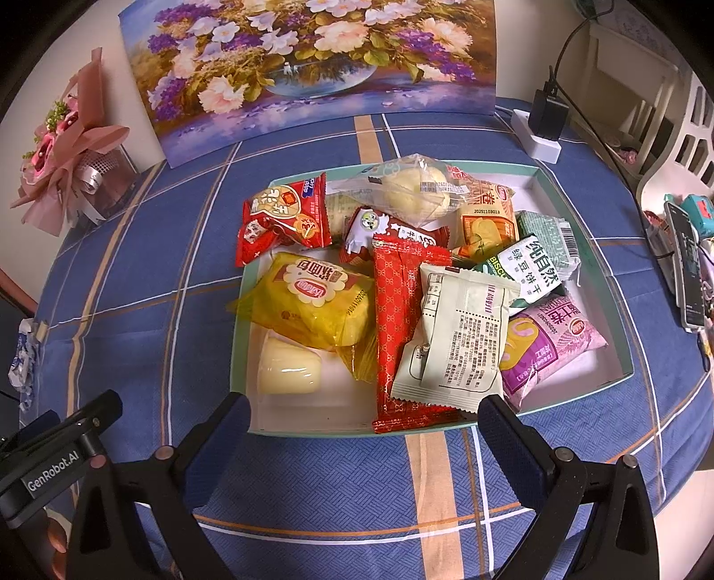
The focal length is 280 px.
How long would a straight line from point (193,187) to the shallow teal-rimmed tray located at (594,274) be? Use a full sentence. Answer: Point (193,187) and the shallow teal-rimmed tray located at (594,274) sit about 50.6 cm from each other.
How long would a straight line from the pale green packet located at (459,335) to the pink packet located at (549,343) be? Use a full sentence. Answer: The pale green packet located at (459,335) and the pink packet located at (549,343) sit about 6.2 cm from each other.
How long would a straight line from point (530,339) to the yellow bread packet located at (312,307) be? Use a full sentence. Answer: Point (530,339) and the yellow bread packet located at (312,307) sit about 13.5 cm from each other.
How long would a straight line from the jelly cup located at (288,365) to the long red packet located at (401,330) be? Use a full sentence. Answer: The jelly cup located at (288,365) and the long red packet located at (401,330) sit about 7.2 cm from each other.
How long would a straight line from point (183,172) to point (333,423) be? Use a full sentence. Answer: Point (183,172) and point (333,423) sit about 47.1 cm from each other.
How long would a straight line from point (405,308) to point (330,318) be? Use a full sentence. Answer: Point (405,308) and point (330,318) sit about 4.5 cm from each other.
